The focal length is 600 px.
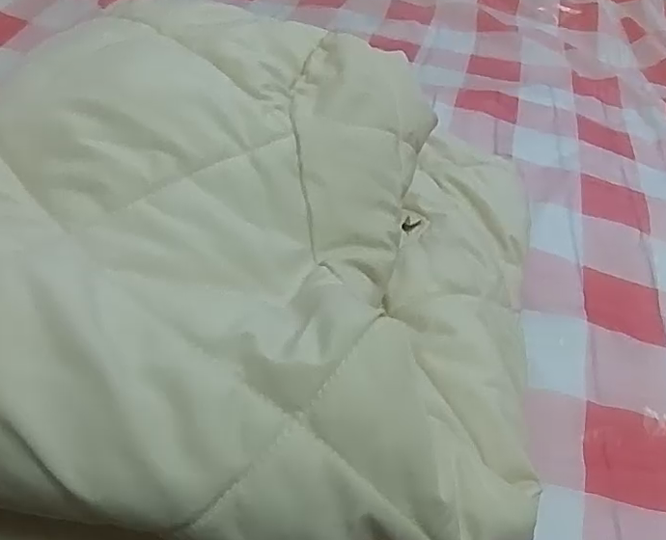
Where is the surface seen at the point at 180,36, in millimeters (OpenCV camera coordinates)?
(-73, -118, 271)

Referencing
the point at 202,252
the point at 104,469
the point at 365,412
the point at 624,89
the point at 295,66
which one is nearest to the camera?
the point at 104,469

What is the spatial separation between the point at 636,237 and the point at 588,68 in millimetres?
320

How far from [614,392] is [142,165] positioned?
267mm

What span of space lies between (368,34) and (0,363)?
60.0 centimetres

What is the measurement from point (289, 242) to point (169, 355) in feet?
0.259

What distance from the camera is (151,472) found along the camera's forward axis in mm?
137

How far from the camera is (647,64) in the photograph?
67.6 cm

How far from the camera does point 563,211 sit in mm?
430

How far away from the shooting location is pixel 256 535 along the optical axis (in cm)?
14.6

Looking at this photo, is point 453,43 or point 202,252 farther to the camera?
point 453,43

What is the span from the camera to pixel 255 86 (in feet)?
0.833

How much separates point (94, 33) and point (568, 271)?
0.320 m

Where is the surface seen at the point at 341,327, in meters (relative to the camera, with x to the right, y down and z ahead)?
(0.002, 0.016, 0.170)

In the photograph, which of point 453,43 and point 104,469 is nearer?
point 104,469

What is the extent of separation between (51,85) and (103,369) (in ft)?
0.493

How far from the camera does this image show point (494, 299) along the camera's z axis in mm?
281

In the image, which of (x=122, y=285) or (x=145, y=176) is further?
(x=145, y=176)

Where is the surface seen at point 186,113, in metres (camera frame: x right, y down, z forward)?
(-0.056, -0.064, 0.226)

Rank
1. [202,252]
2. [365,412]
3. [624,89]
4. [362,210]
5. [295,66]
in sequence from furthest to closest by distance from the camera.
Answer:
[624,89] > [295,66] > [362,210] > [202,252] > [365,412]

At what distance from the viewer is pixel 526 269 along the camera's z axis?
0.377 metres

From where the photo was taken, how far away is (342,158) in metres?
0.245

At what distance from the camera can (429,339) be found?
0.712ft
